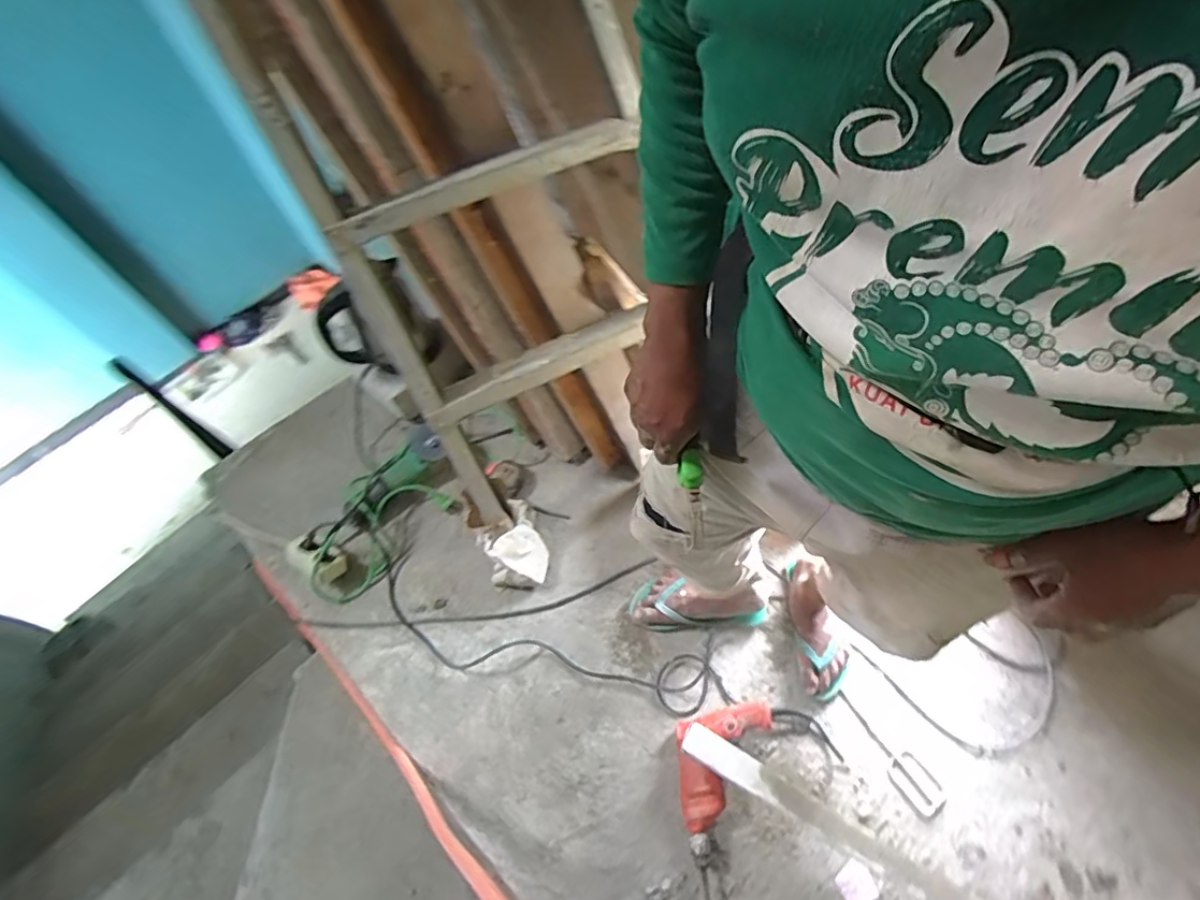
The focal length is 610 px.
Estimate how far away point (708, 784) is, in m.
1.016
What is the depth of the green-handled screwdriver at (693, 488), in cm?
58.7
